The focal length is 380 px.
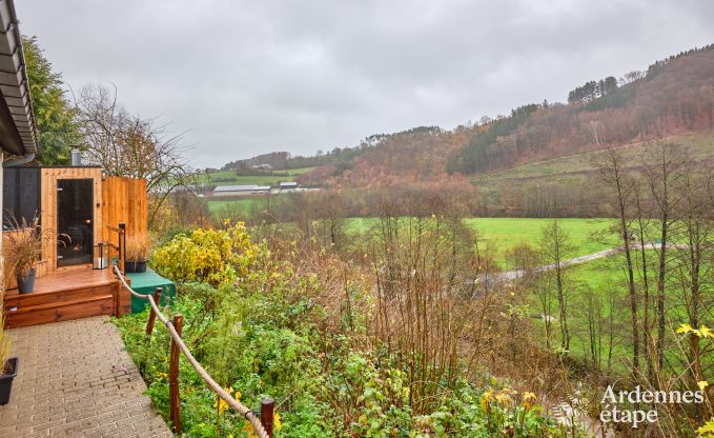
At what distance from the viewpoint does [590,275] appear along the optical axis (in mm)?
18734

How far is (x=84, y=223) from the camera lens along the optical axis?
27.6 feet

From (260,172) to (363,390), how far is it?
36.7m

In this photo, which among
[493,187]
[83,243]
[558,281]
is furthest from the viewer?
[493,187]

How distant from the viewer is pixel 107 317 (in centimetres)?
629

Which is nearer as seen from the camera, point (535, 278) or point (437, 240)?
point (437, 240)

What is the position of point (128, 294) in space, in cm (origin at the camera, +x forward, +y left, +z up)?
(649, 394, -130)

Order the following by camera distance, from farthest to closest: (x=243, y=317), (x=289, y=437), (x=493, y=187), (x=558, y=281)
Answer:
(x=493, y=187), (x=558, y=281), (x=243, y=317), (x=289, y=437)

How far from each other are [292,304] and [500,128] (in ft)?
139

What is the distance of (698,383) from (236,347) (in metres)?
3.88

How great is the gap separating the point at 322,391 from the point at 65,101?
19.8 meters

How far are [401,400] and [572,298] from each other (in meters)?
17.6

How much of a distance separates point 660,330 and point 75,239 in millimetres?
15357

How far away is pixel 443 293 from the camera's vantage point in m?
4.23

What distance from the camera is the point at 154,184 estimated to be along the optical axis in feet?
43.7

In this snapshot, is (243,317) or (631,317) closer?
(243,317)

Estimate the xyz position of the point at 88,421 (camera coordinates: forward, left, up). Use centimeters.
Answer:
(338, 241, -182)

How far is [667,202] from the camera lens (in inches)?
519

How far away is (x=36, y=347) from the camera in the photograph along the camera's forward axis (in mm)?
5016

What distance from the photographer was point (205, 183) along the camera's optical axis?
48.4 feet

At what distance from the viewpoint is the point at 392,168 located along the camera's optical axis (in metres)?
33.9

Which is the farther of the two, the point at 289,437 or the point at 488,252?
the point at 488,252

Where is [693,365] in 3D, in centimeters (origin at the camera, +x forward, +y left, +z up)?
(197, -177, -77)
